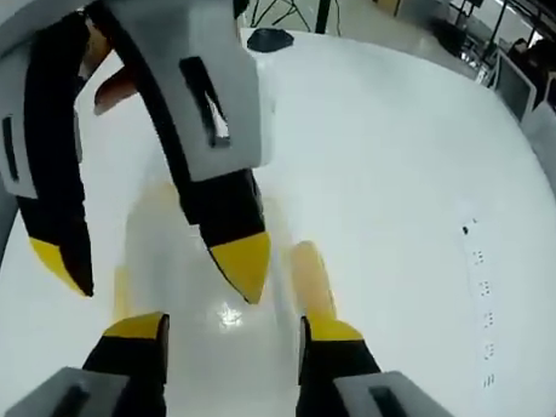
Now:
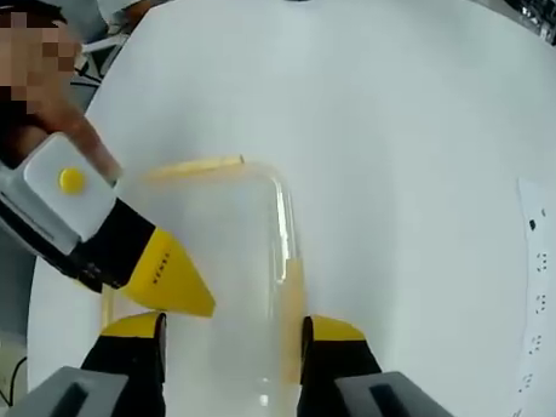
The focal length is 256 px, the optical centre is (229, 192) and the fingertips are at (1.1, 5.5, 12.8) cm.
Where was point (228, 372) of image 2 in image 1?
[221, 382]
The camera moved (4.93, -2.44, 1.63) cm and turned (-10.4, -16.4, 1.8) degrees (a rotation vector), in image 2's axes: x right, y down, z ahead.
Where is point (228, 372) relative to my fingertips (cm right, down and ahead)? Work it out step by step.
In image 1: (221, 382)
Lens distortion: large, but it mostly cancels out here
With the camera's turn undone = (221, 382) rotated by (10.4, 16.4, -1.8) degrees = (298, 322)
Shift in x = 298 - 228 = 70 px
Pixels from centre = 298 - 229 = 69 px
Depth = (focal length * move right - pixels from centre * move ahead) / shift = (256 * 4.93 - 69 * 1.63) / 70 = (1262.08 - 112.47) / 70 = 1149.61 / 70 = 16.4 cm
Right of the camera ~ -0.1 cm
Down from the camera ~ 14.1 cm
Offset = (right, down, depth) - fingertips = (-0.1, 14.1, 16.4) - (1.1, 5.5, 12.8) = (-1.2, 8.6, 3.6) cm
Would the fingertips close on that exact spot? no
